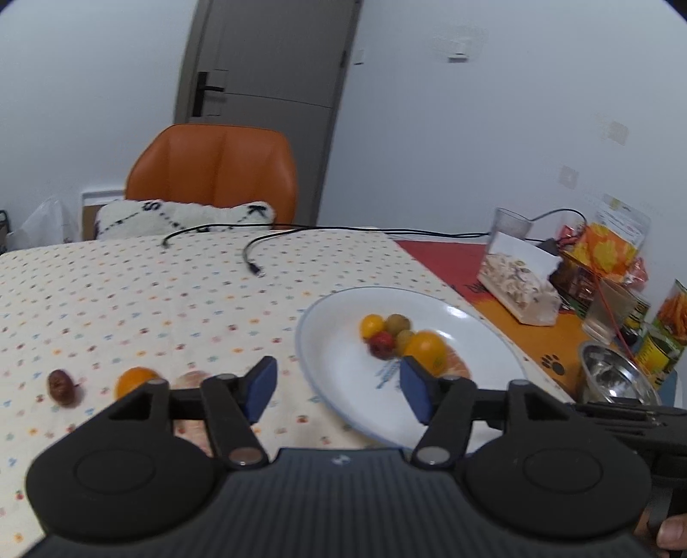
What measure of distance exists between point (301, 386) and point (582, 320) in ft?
1.84

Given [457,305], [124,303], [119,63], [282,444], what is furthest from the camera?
[119,63]

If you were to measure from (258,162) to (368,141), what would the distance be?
2.684 ft

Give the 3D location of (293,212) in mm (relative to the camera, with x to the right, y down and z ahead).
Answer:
(-116, -185, 775)

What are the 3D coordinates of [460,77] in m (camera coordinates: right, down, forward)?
(0.432, -0.752, 0.907)

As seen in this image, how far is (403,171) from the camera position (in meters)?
1.24

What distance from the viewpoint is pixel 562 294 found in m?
0.59

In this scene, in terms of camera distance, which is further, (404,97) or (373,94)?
(373,94)

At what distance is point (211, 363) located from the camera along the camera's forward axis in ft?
0.81

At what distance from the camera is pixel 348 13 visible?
4.336ft

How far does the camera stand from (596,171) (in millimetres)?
580

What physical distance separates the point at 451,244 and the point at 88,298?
26.45 inches

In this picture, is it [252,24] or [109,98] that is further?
[252,24]

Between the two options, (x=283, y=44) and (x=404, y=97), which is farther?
(x=283, y=44)

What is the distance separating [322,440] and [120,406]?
0.16m

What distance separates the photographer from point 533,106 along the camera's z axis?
27.59 inches

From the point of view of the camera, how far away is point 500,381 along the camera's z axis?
10.20 inches

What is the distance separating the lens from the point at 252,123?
1.47m

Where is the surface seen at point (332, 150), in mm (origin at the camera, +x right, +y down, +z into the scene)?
(-48, -786, 1728)

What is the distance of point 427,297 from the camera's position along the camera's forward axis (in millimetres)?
341

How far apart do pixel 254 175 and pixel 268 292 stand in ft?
1.80

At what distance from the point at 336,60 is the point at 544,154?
1313 millimetres

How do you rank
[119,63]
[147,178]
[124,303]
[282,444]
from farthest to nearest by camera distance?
[119,63]
[147,178]
[124,303]
[282,444]
